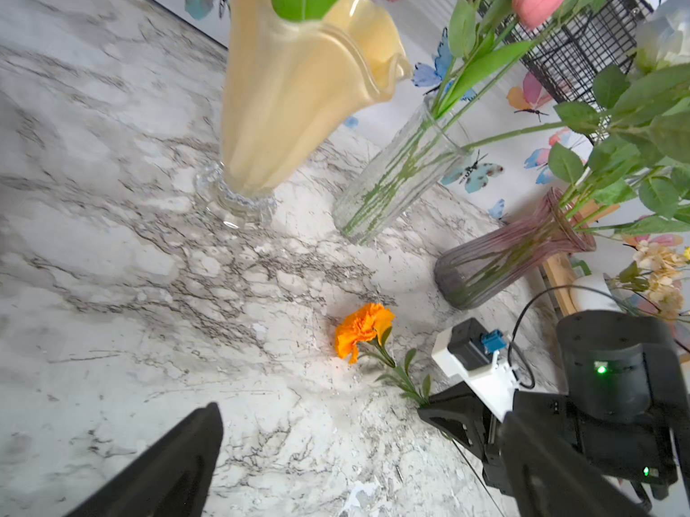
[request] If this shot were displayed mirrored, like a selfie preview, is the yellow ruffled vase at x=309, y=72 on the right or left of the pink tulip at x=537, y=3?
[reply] right
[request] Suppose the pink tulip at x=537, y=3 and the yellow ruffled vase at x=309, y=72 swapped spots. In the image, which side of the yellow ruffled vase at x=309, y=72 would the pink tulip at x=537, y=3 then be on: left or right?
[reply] left
